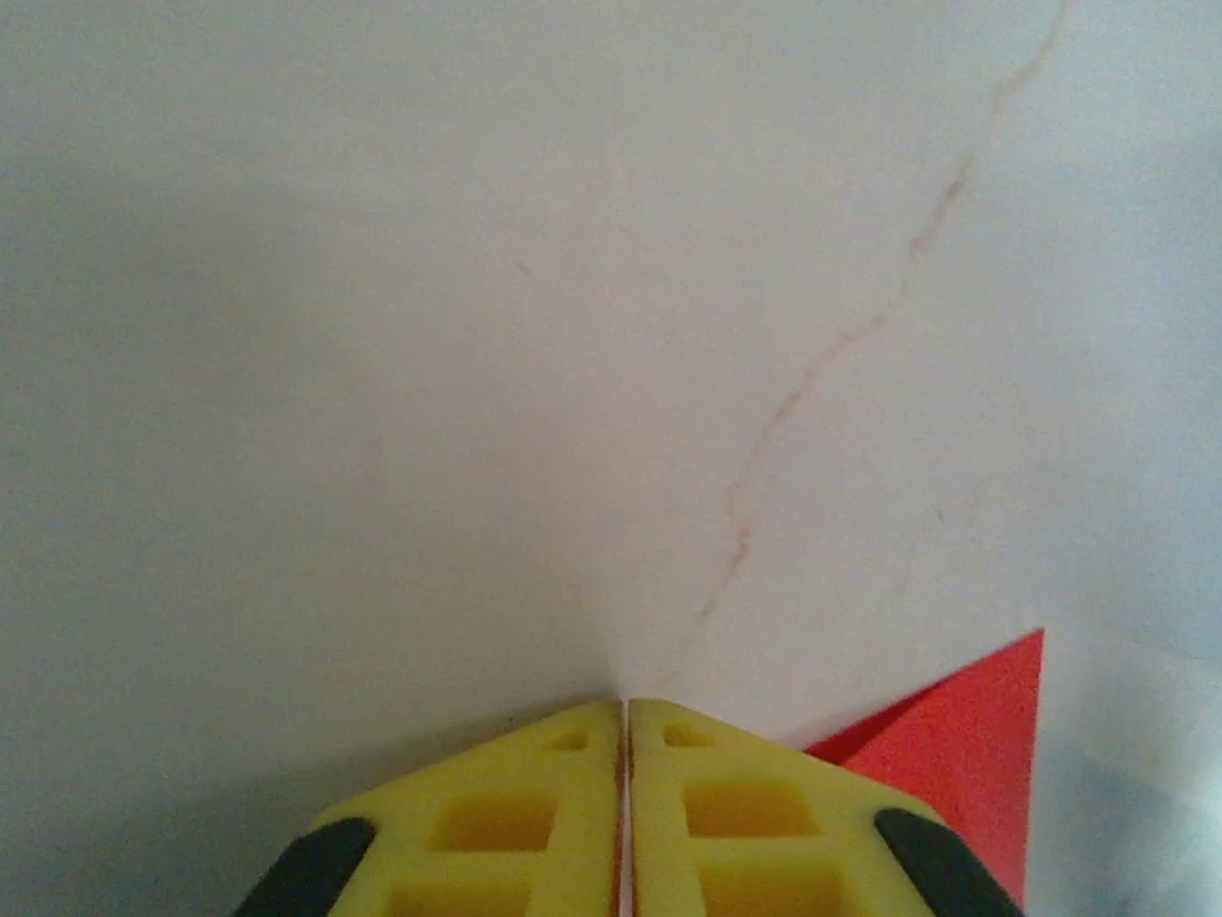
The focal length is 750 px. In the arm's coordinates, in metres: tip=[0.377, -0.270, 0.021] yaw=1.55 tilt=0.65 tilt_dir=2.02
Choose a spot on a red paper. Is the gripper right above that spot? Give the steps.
Red paper: pixel (951, 746)
Where the gripper would land: (617, 731)
Offset right in the picture ≈ 0.073 m
Offset up in the picture ≈ -0.026 m
Picture right, in the arm's axes = (cos(yaw), sin(yaw)) = (cos(1.55), sin(1.55)) = (0.021, 1.000)
Picture up, in the arm's axes = (-sin(yaw), cos(yaw)) = (-1.000, 0.021)
Move = offset right · picture right + offset up · picture up = 0.073 · (0.021, 1.000) + (-0.026) · (-1.000, 0.021) = (0.028, 0.072) m
Goal = tip + move = (0.377, -0.270) + (0.028, 0.072) = (0.405, -0.198) m
Distance to move = √(0.028² + 0.072²) = 0.077 m
Lined up (within 0.02 m)? 0.077 ≥ 0.02, so no
